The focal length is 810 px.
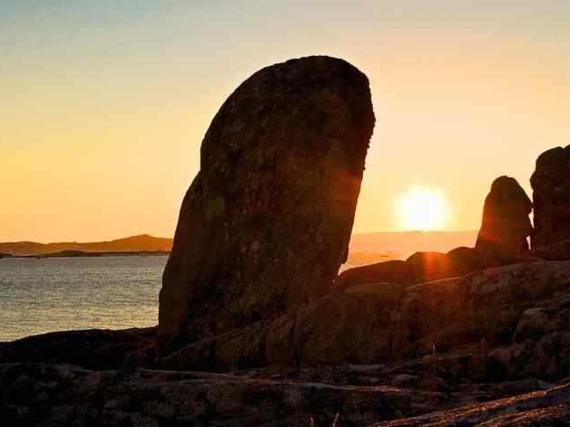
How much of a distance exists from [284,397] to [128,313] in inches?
2364

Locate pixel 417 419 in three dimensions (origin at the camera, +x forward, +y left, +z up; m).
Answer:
(5.05, -0.82, -1.29)

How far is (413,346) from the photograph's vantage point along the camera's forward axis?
12.8 m

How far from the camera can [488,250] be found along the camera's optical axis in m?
25.7

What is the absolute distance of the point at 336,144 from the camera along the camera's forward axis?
21.3m

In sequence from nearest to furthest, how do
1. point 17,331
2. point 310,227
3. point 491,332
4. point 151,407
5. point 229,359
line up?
1. point 151,407
2. point 491,332
3. point 229,359
4. point 310,227
5. point 17,331

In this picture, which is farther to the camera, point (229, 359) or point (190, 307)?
point (190, 307)

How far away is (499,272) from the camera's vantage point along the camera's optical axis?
1343 centimetres

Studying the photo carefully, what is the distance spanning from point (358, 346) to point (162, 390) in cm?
598

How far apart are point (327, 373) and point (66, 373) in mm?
3242

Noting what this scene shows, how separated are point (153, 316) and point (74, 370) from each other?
55462mm

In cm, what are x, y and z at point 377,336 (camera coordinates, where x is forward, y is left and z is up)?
(1340, -154, -204)

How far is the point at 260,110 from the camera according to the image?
21516mm

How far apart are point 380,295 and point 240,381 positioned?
243 inches

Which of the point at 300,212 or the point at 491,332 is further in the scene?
the point at 300,212

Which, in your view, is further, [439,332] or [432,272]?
[432,272]

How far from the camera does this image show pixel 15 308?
241 feet

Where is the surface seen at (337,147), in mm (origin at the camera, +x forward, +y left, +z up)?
(21296, -1388, 1741)

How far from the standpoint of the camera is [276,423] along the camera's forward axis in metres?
7.39

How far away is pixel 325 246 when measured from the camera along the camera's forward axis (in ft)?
68.1

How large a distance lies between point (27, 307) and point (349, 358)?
67795mm

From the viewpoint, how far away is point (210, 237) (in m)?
20.9

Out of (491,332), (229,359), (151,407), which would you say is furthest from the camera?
(229,359)
